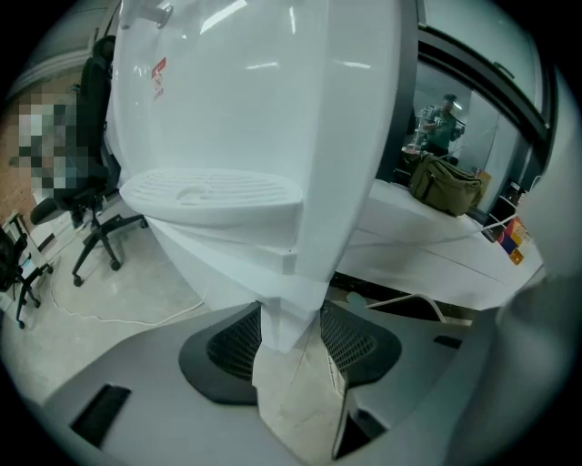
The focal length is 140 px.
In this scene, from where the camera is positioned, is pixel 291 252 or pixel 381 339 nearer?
pixel 381 339

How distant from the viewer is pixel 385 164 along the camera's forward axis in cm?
41.3

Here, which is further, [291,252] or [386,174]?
[386,174]

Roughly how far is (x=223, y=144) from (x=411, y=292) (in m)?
0.662

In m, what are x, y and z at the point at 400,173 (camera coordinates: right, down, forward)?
(0.445, -0.245, 0.433)

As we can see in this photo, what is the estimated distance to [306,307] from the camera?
0.091 meters

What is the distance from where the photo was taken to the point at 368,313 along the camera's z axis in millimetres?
64

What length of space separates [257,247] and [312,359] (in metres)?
0.441

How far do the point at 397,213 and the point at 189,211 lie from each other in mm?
411

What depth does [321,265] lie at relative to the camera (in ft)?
0.270

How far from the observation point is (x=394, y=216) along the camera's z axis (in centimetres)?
30.4

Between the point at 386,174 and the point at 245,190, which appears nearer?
the point at 245,190

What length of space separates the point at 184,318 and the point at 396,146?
96.8 centimetres

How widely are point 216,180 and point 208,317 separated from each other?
8.5 cm

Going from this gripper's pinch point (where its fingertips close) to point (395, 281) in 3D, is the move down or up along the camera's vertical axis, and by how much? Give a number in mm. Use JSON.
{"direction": "down", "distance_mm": 115}

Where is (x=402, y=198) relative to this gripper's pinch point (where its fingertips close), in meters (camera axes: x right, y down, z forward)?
(0.328, -0.159, 0.223)

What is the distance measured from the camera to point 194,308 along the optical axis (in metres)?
0.403

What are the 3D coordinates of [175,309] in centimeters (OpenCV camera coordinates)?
(-42.7, 28.3, 38.3)

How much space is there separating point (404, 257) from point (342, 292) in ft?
0.876

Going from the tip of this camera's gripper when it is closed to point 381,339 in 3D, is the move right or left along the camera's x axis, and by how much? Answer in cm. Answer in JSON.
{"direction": "right", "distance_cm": 3.1}

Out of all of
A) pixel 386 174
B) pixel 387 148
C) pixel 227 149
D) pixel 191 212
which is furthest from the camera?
pixel 386 174

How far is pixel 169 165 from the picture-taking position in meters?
0.124

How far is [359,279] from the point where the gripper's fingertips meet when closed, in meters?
0.444

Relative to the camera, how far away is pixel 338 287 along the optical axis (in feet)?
1.677

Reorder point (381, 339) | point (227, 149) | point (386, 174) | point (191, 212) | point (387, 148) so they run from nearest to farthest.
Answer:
point (381, 339)
point (191, 212)
point (227, 149)
point (387, 148)
point (386, 174)

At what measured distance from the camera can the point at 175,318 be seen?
0.361 m

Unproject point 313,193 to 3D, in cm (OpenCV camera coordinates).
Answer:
(1.3, -2.3, 7.3)
